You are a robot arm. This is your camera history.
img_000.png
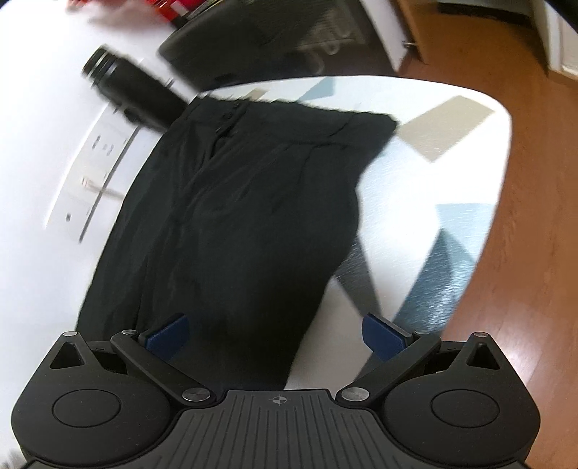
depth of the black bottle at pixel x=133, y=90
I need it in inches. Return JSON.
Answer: {"value_in": 15.3}
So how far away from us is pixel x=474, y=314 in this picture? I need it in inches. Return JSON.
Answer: {"value_in": 5.1}
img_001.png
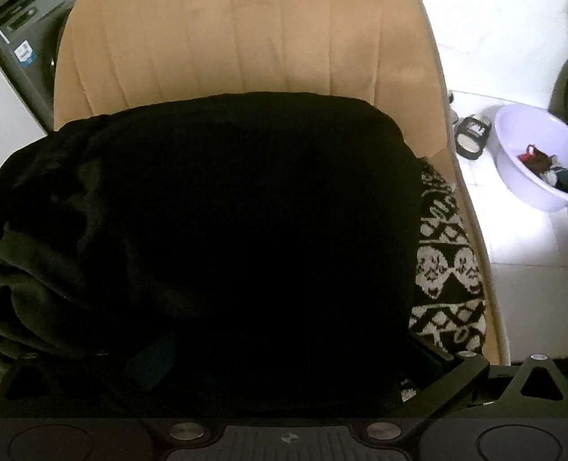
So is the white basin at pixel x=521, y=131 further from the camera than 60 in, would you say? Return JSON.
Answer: {"value": false}
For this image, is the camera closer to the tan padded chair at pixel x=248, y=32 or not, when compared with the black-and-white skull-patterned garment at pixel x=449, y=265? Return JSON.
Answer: {"value": false}
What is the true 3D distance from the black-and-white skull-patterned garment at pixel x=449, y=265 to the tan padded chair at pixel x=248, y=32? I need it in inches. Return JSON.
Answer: {"value_in": 9.3}
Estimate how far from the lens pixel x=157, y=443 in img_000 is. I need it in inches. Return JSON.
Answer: {"value_in": 1.5}
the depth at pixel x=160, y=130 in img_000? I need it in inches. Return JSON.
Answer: {"value_in": 19.6}
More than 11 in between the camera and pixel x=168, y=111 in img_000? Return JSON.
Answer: {"value": true}
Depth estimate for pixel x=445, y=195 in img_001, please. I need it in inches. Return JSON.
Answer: {"value_in": 7.9}
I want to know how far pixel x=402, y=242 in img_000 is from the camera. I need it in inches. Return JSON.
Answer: {"value_in": 6.7}
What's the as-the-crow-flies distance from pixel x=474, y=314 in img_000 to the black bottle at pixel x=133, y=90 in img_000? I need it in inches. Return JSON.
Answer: {"value_in": 22.8}
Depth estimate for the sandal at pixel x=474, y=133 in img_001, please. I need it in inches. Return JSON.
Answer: {"value_in": 42.0}
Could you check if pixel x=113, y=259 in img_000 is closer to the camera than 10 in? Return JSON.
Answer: {"value": false}
